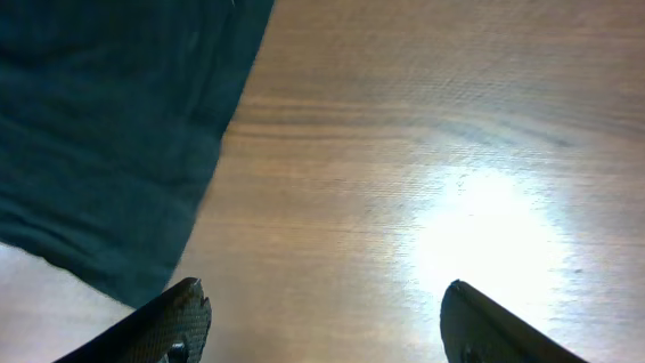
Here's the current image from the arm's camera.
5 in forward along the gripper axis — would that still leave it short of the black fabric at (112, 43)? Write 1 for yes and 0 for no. 1
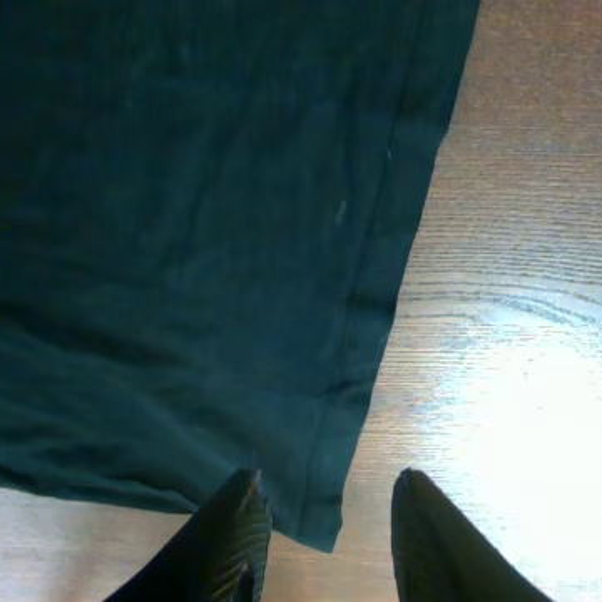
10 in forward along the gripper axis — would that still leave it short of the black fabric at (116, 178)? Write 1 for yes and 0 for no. 0
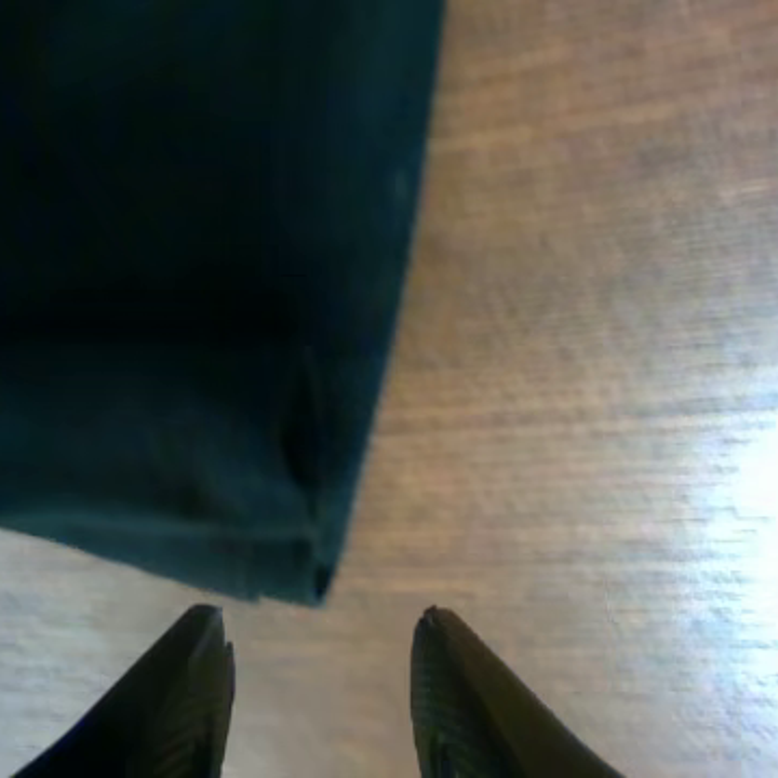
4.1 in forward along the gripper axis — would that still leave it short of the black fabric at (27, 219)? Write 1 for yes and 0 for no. 0
